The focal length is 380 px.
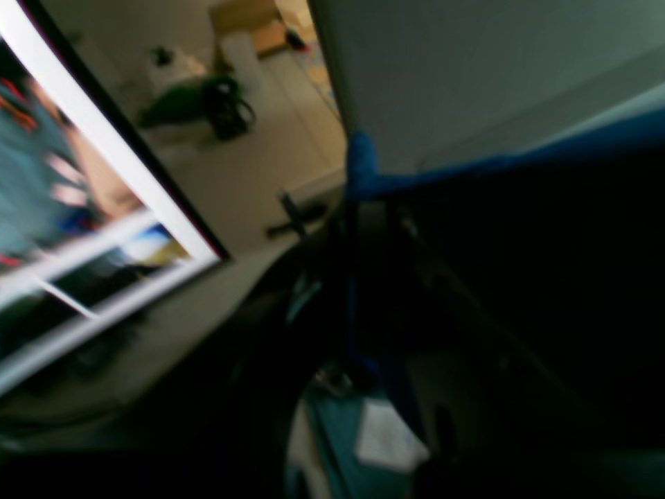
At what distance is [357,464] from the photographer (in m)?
0.444

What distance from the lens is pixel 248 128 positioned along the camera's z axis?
104.1 centimetres

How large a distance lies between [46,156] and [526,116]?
0.642 m

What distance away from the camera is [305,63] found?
3.916ft

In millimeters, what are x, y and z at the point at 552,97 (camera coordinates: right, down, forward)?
(367, -254, 596)

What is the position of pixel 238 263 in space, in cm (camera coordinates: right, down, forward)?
(-17.1, 2.7, 71.8)

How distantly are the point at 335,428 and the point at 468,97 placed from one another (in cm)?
50.0

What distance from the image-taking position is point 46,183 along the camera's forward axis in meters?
0.339

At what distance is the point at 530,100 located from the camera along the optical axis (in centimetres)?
58.6

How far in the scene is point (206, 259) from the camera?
44.8 cm

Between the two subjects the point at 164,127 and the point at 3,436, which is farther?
the point at 164,127

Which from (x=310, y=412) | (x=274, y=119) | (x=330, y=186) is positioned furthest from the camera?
(x=274, y=119)

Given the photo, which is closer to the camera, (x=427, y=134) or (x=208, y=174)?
(x=427, y=134)

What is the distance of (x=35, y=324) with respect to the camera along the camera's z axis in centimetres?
39.7

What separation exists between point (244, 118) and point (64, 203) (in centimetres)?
76.0

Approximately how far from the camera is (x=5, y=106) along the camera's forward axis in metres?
0.299

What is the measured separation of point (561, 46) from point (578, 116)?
0.171 metres

